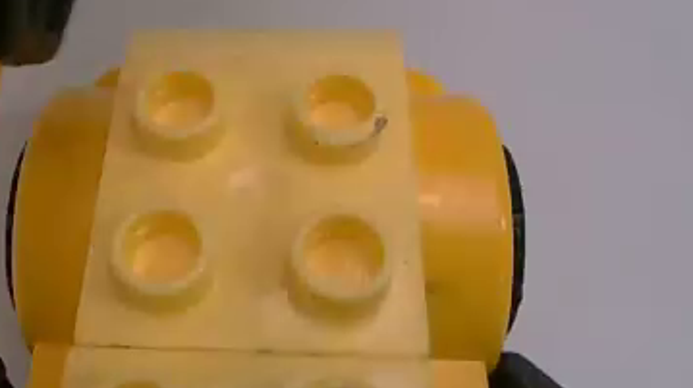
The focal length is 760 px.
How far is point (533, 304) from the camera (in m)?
0.110
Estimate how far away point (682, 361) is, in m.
0.105
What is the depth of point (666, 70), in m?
0.129
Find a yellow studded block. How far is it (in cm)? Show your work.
Position in the image: (259, 222)
Edge pixels: (99, 185), (414, 194)
Apparent span = √((414 − 99)² + (194 − 185)²) = 315 px
Physical span ≈ 3.0 cm
Distance = focal length × physical span ÷ apparent span = 760 × 3.0 ÷ 315 = 7.2 cm
